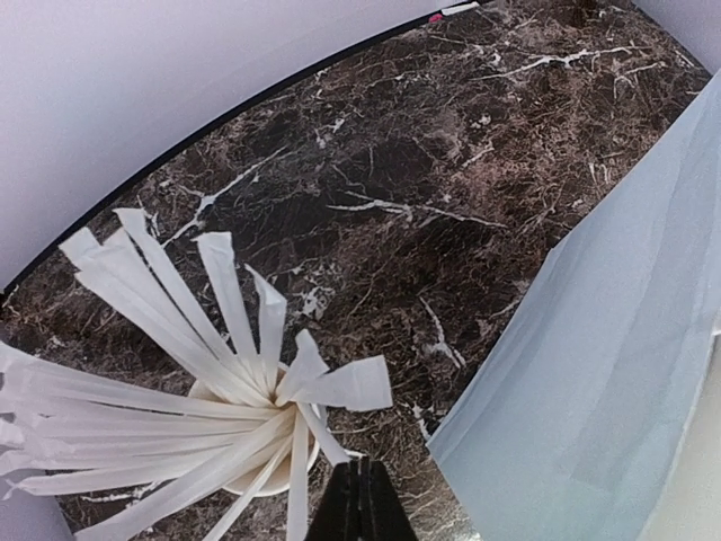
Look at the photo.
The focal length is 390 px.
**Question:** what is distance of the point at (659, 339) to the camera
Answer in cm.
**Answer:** roughly 9 cm

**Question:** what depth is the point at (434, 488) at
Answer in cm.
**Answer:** roughly 28 cm

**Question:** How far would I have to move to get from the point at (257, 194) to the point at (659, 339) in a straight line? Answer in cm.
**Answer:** roughly 36 cm

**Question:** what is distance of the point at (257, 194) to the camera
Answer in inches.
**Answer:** roughly 15 in

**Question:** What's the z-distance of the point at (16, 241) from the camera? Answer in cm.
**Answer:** roughly 38 cm

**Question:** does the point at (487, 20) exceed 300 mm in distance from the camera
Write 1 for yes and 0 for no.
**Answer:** 1

